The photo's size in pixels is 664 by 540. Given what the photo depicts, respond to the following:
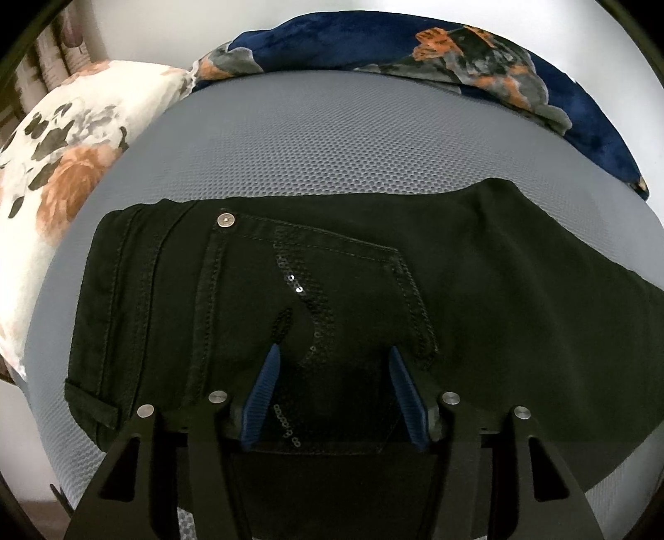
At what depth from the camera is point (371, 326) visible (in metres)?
0.119

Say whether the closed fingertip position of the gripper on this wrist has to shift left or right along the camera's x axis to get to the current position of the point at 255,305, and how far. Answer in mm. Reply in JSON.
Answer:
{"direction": "left", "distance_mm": 37}

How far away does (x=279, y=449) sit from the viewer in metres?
0.097

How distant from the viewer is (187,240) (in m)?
0.127

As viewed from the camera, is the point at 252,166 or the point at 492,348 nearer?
the point at 492,348

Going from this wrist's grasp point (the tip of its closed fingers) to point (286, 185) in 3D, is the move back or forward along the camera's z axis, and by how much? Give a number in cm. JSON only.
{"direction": "forward", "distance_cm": 6.4}

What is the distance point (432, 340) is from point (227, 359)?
99mm

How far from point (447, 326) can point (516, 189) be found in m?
0.127

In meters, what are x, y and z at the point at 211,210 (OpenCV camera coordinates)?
(-0.072, -0.042, 0.136)

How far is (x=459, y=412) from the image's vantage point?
0.211 feet

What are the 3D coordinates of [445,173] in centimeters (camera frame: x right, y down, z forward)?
(9.9, -9.5, 19.7)

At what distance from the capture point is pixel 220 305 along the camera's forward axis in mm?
118

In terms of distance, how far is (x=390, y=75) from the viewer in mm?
306

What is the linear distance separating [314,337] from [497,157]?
0.264m

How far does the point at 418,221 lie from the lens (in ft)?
0.484

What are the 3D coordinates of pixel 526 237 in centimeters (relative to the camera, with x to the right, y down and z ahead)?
(13.4, -3.0, 13.9)

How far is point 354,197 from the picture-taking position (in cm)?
16.3

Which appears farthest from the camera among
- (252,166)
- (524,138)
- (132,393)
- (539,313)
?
(524,138)

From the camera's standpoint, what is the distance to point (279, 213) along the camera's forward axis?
0.141 metres

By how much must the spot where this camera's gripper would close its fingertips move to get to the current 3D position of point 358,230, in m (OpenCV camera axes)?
(0.015, -0.063, 0.009)

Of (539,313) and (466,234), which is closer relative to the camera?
(539,313)

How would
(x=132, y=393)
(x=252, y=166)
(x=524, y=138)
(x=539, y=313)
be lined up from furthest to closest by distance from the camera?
(x=524, y=138), (x=252, y=166), (x=539, y=313), (x=132, y=393)

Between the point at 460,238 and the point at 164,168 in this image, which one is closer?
the point at 460,238

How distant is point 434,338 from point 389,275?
4.0cm

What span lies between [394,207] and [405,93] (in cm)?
25.0

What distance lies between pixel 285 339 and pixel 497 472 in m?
0.103

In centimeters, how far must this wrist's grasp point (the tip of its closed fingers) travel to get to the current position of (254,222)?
8.0
